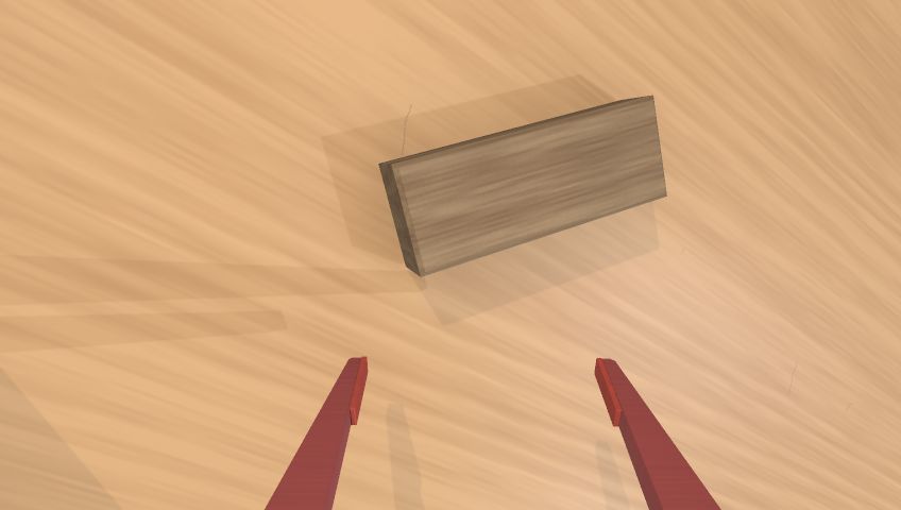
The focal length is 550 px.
Please state the horizontal and vertical adjustment that aligns the gripper's axis with the block seen at (x=523, y=183). Use millimeters.
=> That's 13 mm to the right and 41 mm up.
pointing at the spot at (x=783, y=376): required horizontal and vertical move
Use millimeters.
=> Roughly 135 mm to the right and 59 mm down.
How should I move — left/right, up/down — so the gripper aims at the spot at (x=123, y=32) (millimeters)?
=> Shift 90 mm to the left and 83 mm up.
left or right to line up w/ the spot at (x=527, y=363)?
=> Right, I think.
After going 68 mm forward, am I still short of the block seen at (x=523, y=183)?
=> No
